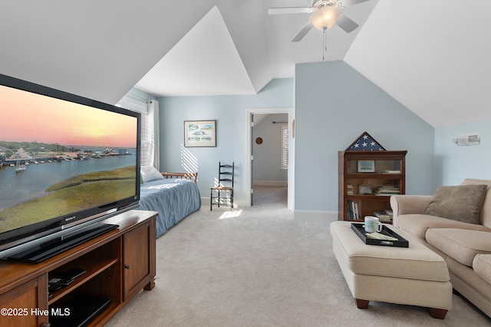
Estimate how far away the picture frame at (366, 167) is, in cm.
357.2
